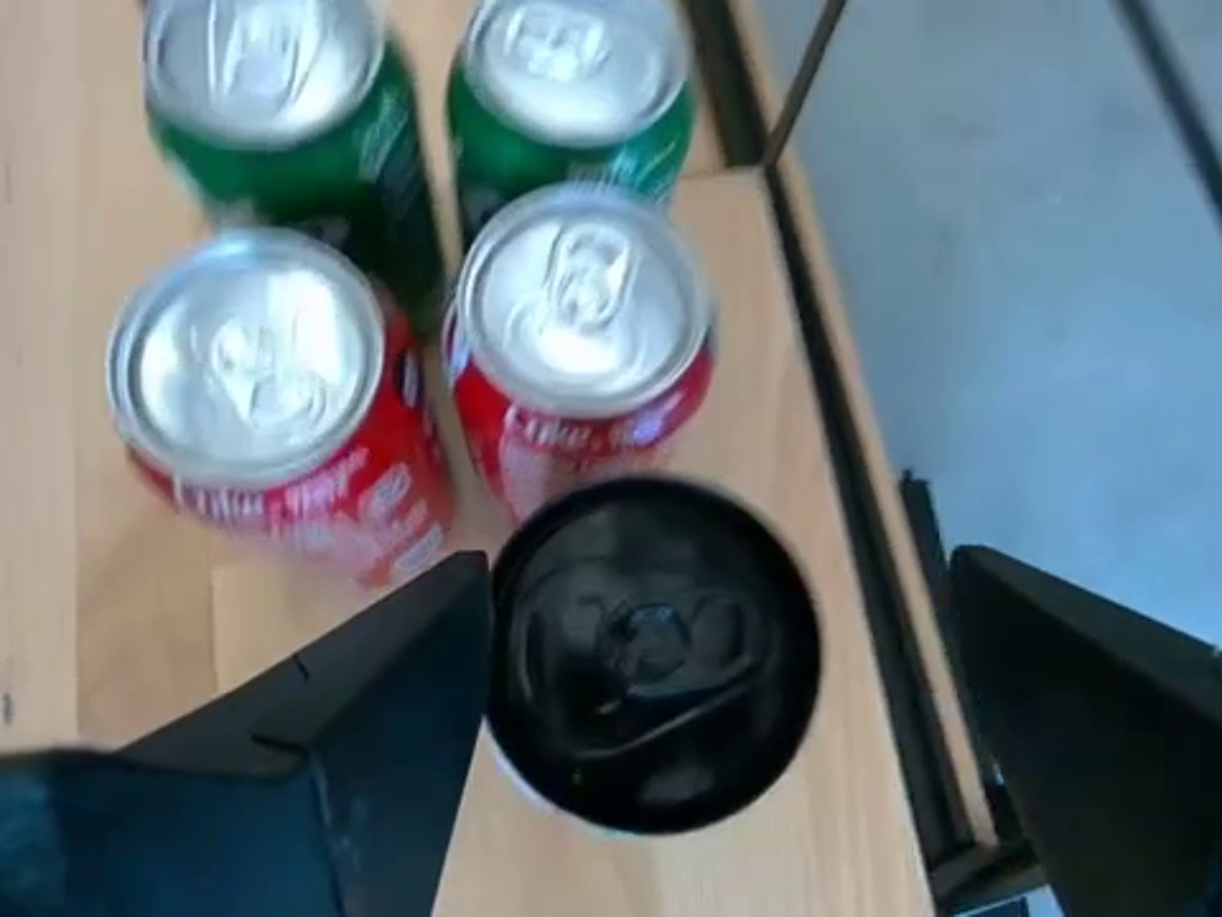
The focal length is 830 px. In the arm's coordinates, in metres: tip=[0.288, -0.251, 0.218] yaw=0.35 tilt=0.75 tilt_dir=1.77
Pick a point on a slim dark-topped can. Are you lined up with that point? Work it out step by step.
Slim dark-topped can: at (647, 648)
Where the gripper would land if lowered vertically: (687, 620)
Gap right in the image ≈ -0.006 m
Gap up in the image ≈ -0.004 m
Image right, in the arm's axes = (cos(yaw), sin(yaw)) = (cos(0.35), sin(0.35)) = (0.939, 0.343)
Image up, in the arm's axes = (-sin(yaw), cos(yaw)) = (-0.343, 0.939)
Move = gap right · image right + gap up · image up = -0.006 · (0.939, 0.343) + (-0.004) · (-0.343, 0.939) = (-0.004, -0.006) m
Target = tip + move = (0.288, -0.251) + (-0.004, -0.006) = (0.284, -0.257) m
Length of the move = √((-0.004)² + (-0.006)²) = 0.007 m
Lined up (within 0.02 m)? 0.007 < 0.02, so yes
